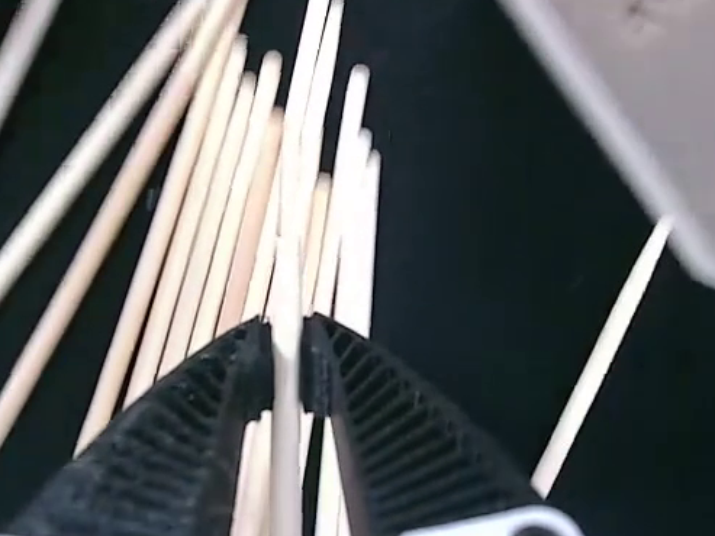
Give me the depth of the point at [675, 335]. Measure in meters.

0.201 m.

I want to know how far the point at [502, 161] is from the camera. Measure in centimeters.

Depth: 19.8 cm.

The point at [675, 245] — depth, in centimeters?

I'd estimate 20.3 cm.

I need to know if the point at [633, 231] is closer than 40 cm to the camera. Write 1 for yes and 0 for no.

1

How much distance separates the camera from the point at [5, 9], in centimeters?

Somewhere near 18.4 cm.

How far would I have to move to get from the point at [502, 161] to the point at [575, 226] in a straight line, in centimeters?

Somewhere around 2.9 cm.

